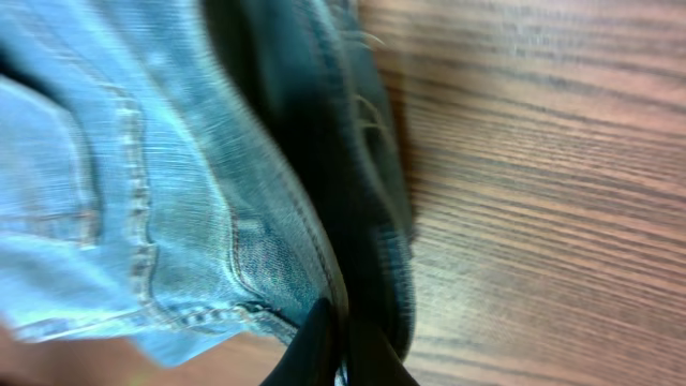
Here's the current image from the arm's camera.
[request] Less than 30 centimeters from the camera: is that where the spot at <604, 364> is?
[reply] yep
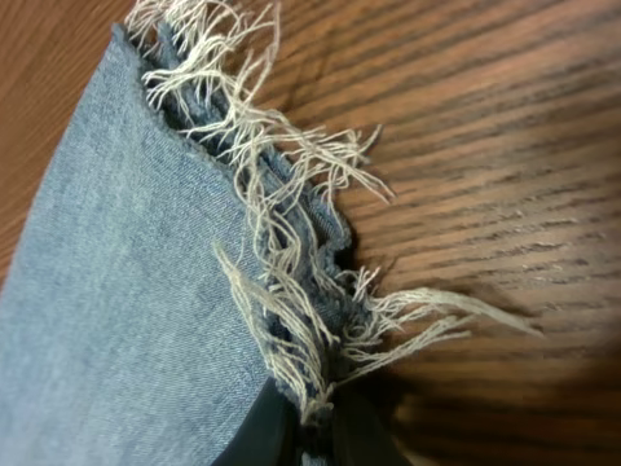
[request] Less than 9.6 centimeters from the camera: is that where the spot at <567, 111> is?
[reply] yep
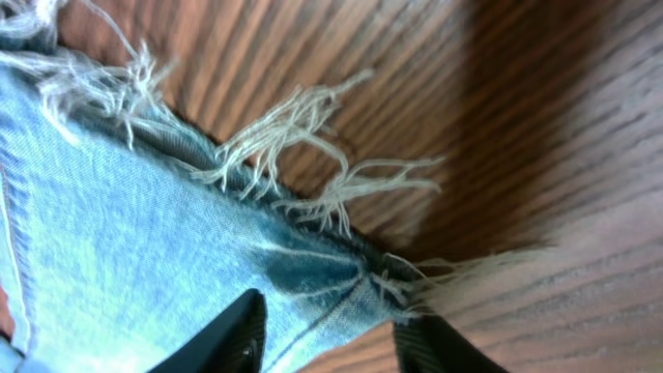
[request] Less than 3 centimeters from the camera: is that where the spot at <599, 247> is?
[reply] nope
